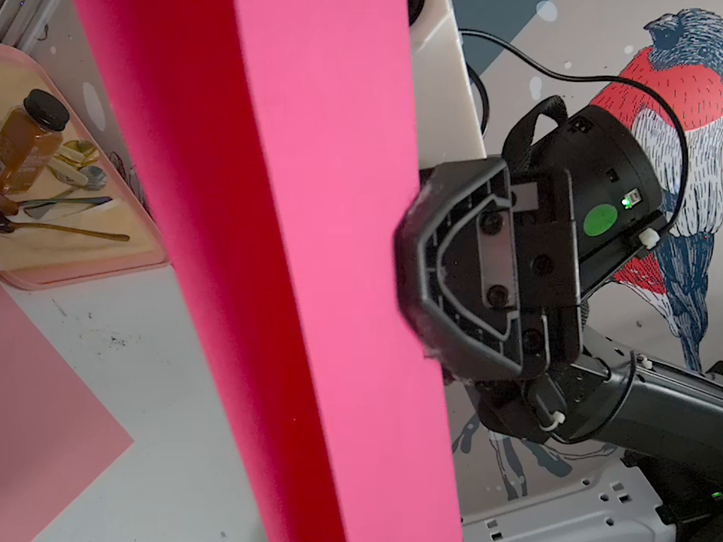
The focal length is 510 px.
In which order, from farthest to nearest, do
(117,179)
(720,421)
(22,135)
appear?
(117,179)
(22,135)
(720,421)

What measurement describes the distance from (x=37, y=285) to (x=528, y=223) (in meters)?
0.484

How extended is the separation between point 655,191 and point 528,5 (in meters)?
0.459

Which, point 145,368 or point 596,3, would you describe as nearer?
point 145,368

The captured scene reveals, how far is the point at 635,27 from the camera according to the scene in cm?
62.4

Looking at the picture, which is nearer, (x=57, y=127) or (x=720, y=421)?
(x=720, y=421)

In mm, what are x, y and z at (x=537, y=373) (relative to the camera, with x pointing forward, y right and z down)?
(174, 55, 31)

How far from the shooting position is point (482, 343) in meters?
0.147

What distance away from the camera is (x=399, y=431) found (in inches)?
4.47

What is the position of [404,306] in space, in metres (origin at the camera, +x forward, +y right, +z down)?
(0.114, 0.008, 0.007)

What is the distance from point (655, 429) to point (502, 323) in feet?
0.740

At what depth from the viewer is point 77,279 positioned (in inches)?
21.21

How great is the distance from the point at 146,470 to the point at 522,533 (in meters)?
0.336

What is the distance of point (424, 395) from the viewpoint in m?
0.127

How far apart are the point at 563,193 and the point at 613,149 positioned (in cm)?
8.6

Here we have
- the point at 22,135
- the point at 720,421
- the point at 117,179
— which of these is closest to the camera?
the point at 720,421

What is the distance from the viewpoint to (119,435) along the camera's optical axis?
1.497ft

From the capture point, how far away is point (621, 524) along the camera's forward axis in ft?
1.372

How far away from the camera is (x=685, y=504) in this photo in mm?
409

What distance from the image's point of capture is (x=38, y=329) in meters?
0.456

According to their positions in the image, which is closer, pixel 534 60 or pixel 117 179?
pixel 534 60

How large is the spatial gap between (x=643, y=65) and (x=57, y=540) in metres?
0.726

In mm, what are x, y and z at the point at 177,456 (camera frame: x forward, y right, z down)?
(496, -188, 176)
